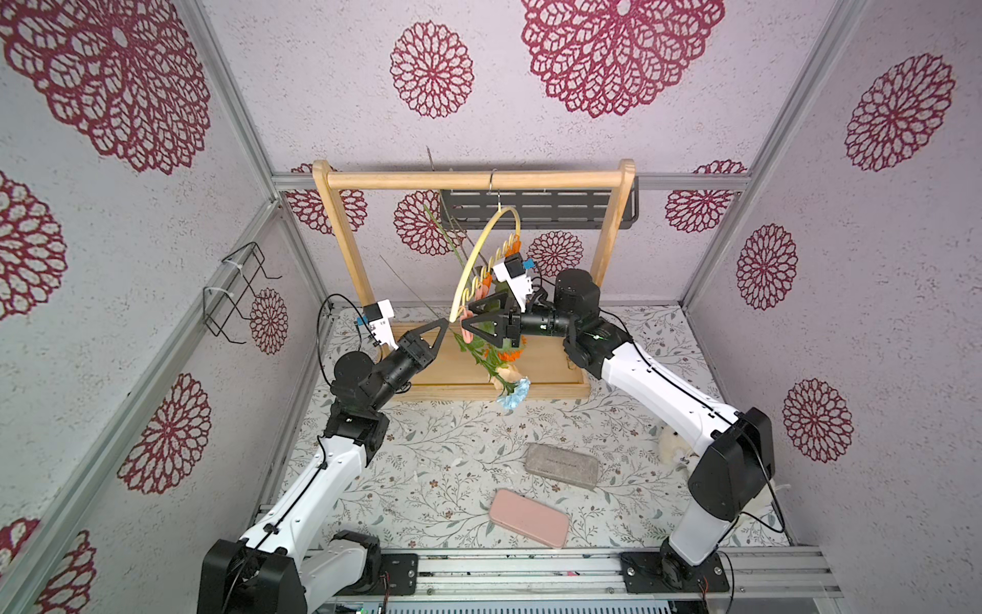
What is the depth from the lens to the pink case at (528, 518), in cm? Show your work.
Actual size ≈ 17.8 cm
Opposite edges: (488, 503), (569, 533)
Size in the image = √((569 - 488)² + (533 - 503)²) = 86 px
Focal length ≈ 380 px
Distance = focal length · actual size / size in the image = 380 · 17.8 / 86 = 78.7 cm
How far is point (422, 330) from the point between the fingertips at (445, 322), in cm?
5.1
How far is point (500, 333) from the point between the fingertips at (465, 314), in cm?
8.3
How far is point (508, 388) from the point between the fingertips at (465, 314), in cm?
16.7
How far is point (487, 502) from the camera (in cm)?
84.6
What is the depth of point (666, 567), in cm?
67.2
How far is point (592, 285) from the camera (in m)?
0.57
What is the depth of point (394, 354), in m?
0.65
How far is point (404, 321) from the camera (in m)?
1.20
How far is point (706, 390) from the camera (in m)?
1.04
